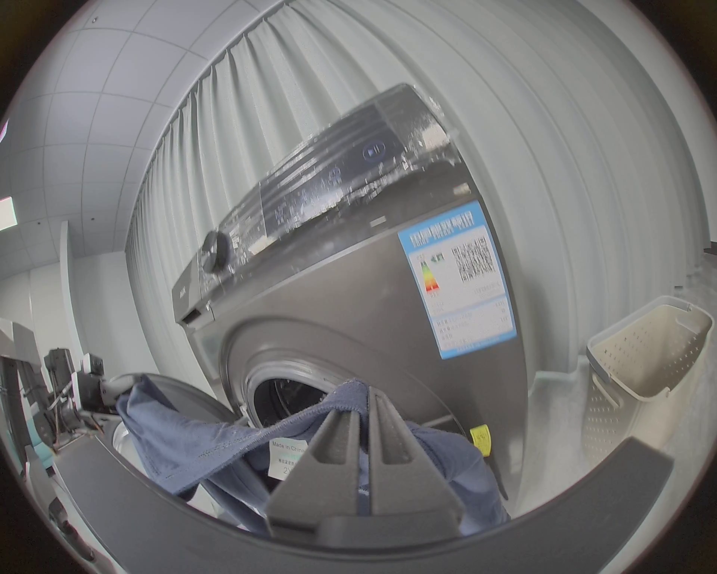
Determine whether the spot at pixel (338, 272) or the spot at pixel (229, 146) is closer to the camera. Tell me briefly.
The spot at pixel (338, 272).
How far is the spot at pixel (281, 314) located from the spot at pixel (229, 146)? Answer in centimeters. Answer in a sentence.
I'd say 118.1 cm.
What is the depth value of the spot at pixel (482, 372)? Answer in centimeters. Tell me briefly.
About 15.0 cm.
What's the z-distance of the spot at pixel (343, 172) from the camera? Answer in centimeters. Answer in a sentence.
I'd say 15.5 cm.
